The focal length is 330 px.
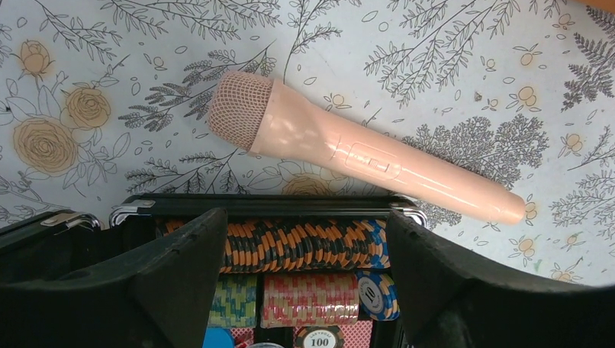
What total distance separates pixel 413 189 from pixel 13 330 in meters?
0.208

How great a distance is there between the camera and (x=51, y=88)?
20.9cm

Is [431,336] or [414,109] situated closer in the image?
[431,336]

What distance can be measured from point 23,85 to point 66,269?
0.391 ft

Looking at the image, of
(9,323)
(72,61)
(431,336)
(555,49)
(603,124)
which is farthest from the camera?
(603,124)

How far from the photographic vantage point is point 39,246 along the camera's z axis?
7.06 inches

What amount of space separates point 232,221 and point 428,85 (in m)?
0.165

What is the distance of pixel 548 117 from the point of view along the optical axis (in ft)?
0.807

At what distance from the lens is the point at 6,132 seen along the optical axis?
0.215 meters

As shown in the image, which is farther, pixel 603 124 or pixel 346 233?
pixel 603 124

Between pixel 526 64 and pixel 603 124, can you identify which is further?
pixel 603 124

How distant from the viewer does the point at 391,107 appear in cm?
23.3

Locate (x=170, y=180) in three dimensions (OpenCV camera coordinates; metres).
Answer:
(-0.098, 0.005, 0.236)

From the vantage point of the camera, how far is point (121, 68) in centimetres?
20.9

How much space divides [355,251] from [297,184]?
0.064m

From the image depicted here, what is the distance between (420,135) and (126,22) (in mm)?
210

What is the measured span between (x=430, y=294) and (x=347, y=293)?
0.486 ft

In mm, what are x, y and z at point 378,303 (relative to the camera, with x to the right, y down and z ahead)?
(53, 96, 243)

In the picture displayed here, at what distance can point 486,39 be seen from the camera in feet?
0.731

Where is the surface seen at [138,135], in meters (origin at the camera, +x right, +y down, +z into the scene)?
(-0.115, -0.026, 0.223)

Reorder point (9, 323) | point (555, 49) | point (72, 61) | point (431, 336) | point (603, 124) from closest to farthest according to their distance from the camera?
1. point (9, 323)
2. point (431, 336)
3. point (72, 61)
4. point (555, 49)
5. point (603, 124)

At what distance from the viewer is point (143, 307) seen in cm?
7.5

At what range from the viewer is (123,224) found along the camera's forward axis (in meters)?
0.206
